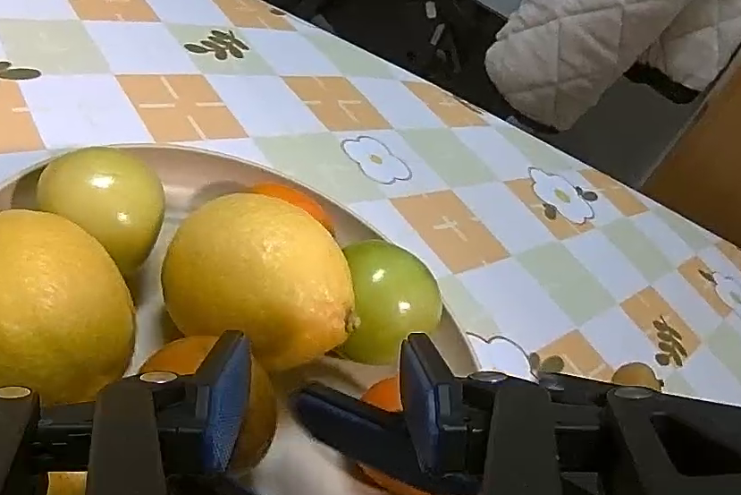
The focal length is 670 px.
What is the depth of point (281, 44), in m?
0.443
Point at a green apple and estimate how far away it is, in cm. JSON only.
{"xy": [103, 188], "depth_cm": 20.9}
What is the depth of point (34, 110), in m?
0.288
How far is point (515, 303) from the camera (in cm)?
33.5
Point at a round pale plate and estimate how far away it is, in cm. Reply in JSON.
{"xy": [301, 475], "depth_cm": 20.6}
